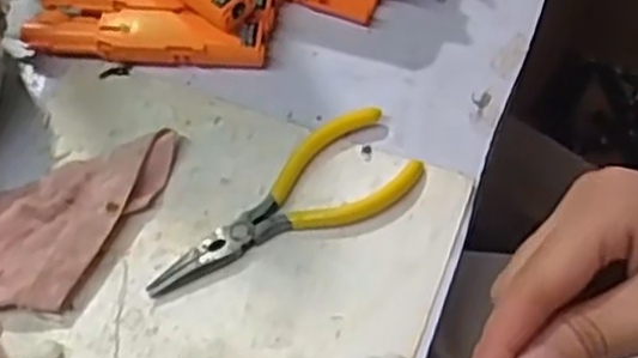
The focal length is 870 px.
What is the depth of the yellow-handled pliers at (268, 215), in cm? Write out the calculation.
Edges: (148, 296), (419, 161)
Real size parallel to the image plane ≈ 13.9 cm
Size in pixels = sqrt((419 - 148)^2 + (296 - 161)^2) = 303 px
Depth = focal length * real size / size in pixels = 870 * 13.9 / 303 = 39.9 cm
